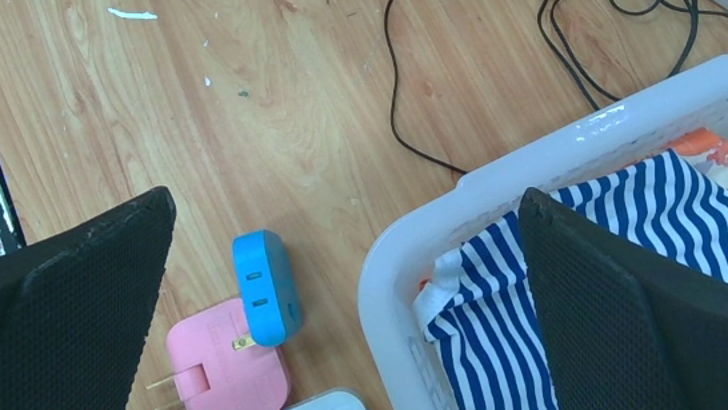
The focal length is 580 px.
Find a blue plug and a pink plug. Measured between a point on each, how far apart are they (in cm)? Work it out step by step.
Blue plug: pixel (267, 285), depth ≈ 27.3 cm
Pink plug: pixel (227, 385), depth ≈ 30.6 cm
Difference in the image plane ≈ 6.9 cm
Depth difference = 30.6 - 27.3 = 3.3 cm
Straight-line distance = sqrt(difference in the image plane^2 + depth difference^2) = sqrt(6.9^2 + 3.3^2) = 7.6 cm
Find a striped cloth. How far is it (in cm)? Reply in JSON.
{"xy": [676, 213], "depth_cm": 28.6}
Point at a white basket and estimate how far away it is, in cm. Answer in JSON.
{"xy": [607, 124], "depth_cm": 25.2}
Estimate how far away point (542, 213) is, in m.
0.129
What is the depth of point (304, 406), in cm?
30.3
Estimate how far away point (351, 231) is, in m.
0.343
